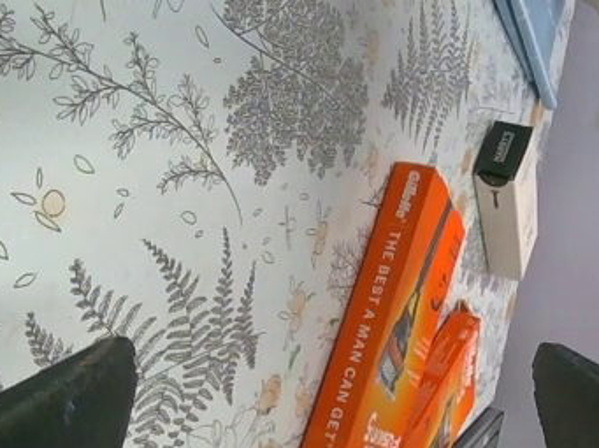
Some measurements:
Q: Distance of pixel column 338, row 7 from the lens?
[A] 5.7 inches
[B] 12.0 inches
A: B
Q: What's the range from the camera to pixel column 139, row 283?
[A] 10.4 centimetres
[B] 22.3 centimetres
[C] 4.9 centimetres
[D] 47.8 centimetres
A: B
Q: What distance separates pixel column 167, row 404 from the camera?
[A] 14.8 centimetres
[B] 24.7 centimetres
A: B
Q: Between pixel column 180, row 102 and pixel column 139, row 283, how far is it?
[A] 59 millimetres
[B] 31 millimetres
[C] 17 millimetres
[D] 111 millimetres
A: A
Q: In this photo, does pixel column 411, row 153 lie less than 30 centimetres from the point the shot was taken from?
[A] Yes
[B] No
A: B
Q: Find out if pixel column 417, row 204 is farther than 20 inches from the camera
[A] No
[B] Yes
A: A
